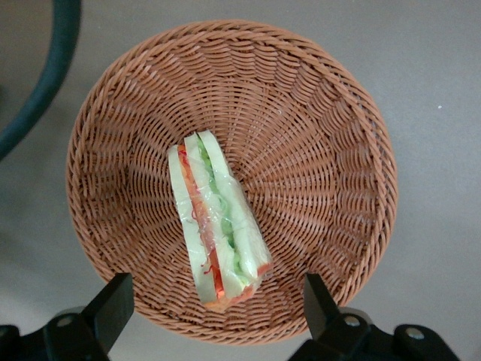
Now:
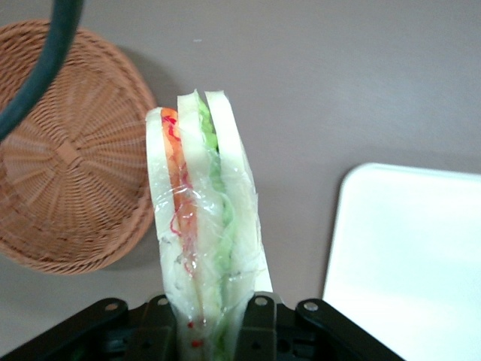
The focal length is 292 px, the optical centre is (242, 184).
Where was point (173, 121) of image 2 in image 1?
moved
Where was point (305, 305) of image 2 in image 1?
on the gripper
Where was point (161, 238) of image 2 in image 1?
moved
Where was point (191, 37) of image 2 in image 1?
[430, 101]
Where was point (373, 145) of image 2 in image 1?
out of view
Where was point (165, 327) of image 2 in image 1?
on the gripper
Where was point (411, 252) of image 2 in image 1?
out of view
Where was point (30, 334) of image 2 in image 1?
out of view
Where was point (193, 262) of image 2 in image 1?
moved
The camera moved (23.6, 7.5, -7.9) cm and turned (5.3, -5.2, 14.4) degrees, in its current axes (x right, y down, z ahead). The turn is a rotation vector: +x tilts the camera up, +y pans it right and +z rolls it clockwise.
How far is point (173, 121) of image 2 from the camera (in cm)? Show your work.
Same point in image 1: it moved, so can't triangulate
Depth: about 14.4 cm
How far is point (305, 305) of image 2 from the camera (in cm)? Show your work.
Same point in image 1: it moves with the camera, so can't triangulate
Depth: about 11.2 cm
